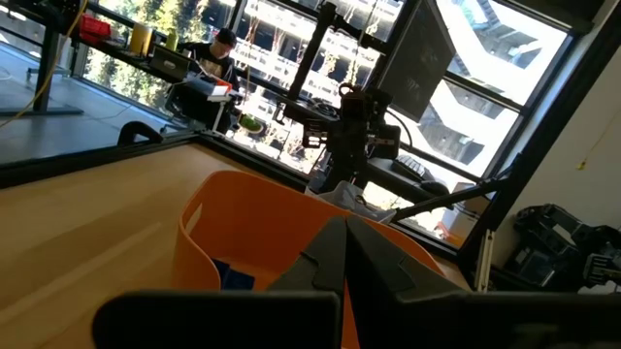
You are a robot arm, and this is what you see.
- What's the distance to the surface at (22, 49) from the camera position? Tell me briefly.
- 3.32 m or so.
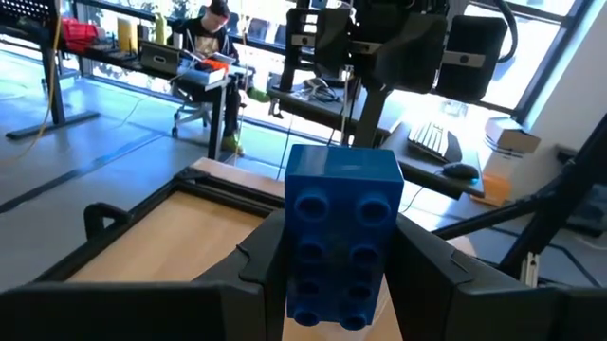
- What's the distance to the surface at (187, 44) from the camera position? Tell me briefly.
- 2.57 m or so.
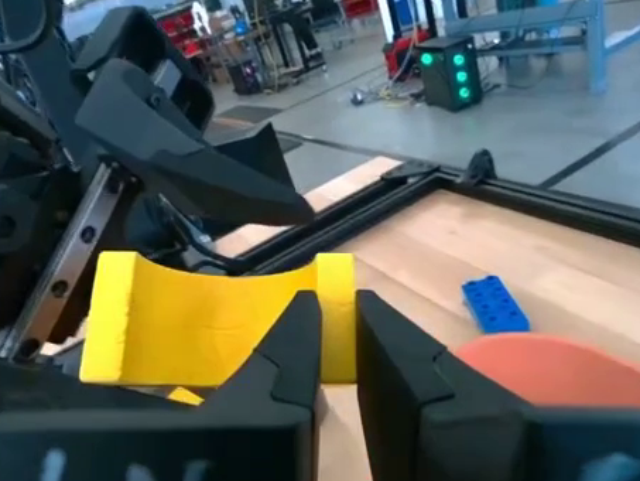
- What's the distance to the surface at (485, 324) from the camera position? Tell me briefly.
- 0.36 m or so.
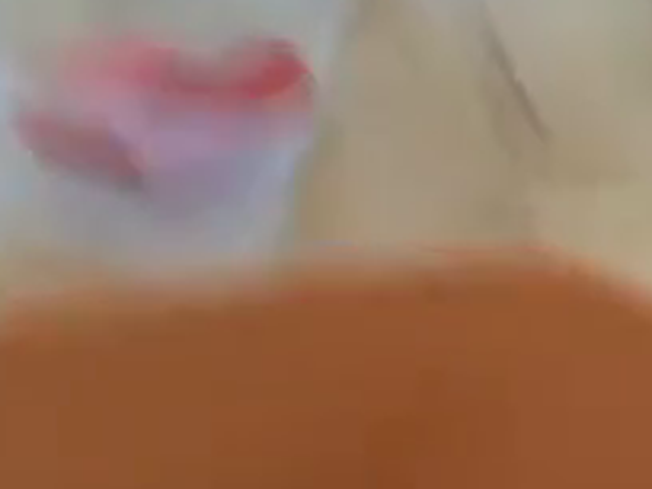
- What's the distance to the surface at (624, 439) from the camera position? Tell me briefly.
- 0.21 m or so.
